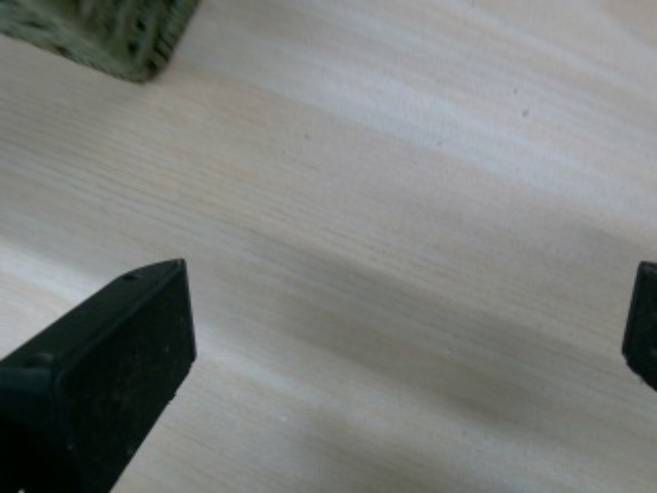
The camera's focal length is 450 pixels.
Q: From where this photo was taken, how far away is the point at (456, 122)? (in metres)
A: 0.131
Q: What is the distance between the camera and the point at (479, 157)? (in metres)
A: 0.129
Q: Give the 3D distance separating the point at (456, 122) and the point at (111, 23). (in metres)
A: 0.097
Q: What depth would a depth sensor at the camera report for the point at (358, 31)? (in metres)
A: 0.138
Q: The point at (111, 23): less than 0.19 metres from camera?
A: Yes
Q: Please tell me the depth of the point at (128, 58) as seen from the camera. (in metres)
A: 0.129
